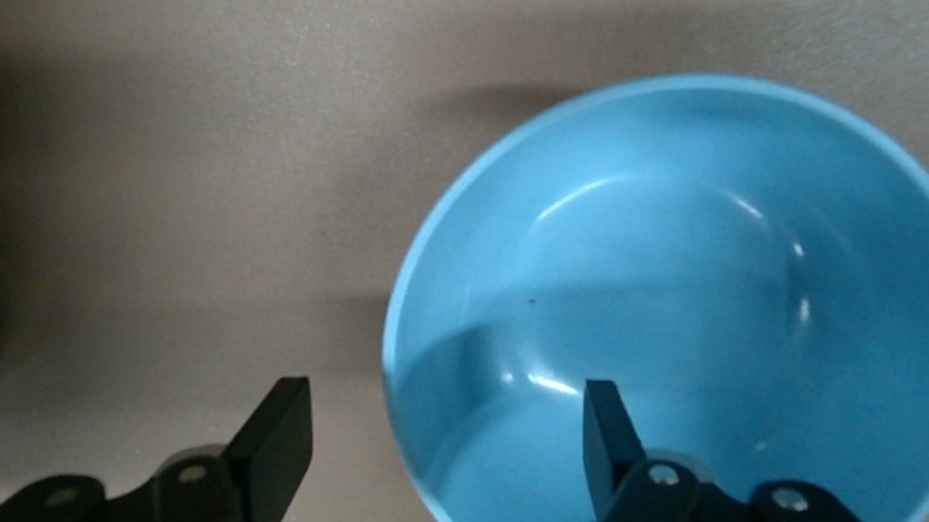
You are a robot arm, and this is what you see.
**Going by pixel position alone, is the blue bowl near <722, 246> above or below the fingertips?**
above

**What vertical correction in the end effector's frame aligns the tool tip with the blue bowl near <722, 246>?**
up: 43 millimeters

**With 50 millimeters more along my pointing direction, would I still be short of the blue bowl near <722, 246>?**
nope

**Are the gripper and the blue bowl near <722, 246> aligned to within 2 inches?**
nope

